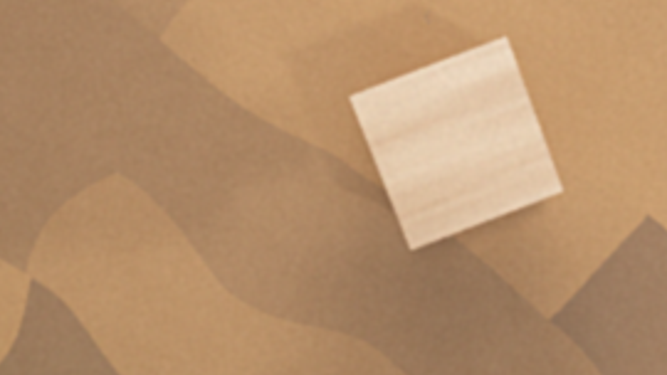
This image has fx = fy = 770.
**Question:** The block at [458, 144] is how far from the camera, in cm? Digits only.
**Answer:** 18.8

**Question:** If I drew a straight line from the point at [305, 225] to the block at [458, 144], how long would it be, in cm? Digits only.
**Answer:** 6.6

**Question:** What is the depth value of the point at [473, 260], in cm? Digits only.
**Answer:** 23.2

